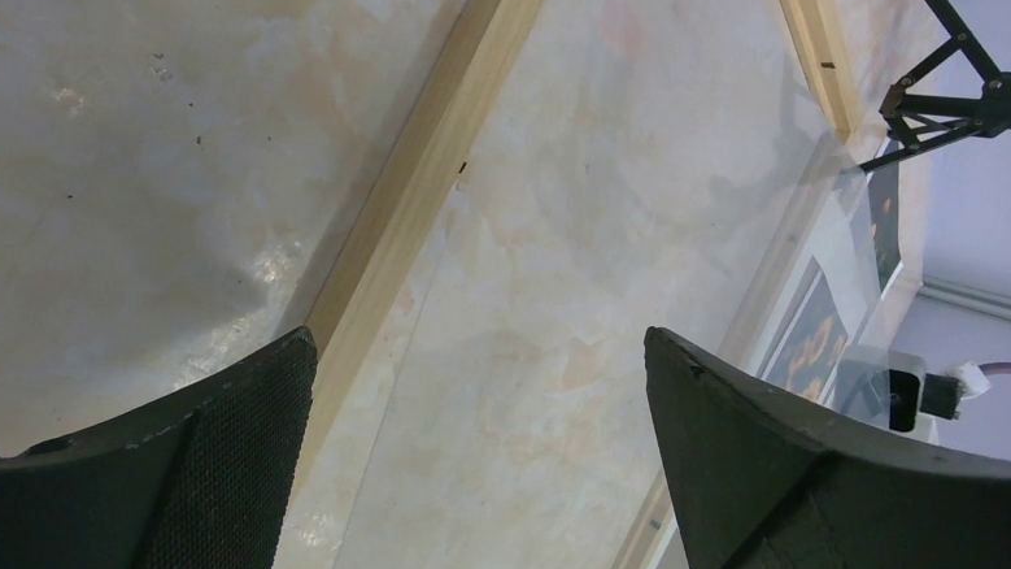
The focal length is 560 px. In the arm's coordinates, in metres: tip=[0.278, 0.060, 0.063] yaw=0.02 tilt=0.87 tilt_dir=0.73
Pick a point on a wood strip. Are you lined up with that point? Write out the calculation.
Wood strip: pixel (392, 227)
Spot straight below the gripper: (390, 295)
Gap right in the picture ≈ 0.000 m
Gap up in the picture ≈ 0.024 m
Picture right, in the arm's axes = (cos(yaw), sin(yaw)) = (cos(0.02), sin(0.02)) = (1.000, 0.020)
Picture up, in the arm's axes = (-sin(yaw), cos(yaw)) = (-0.020, 1.000)
Move = gap right × picture right + gap up × picture up = 0.000 × (1.000, 0.020) + 0.024 × (-0.020, 1.000) = (0.000, 0.024) m
Target = tip + move = (0.278, 0.060) + (0.000, 0.024) = (0.278, 0.084) m
Distance to move = √(0.000² + 0.024²) = 0.024 m
Lined up (within 0.02 m)? 0.024 ≥ 0.02, so no
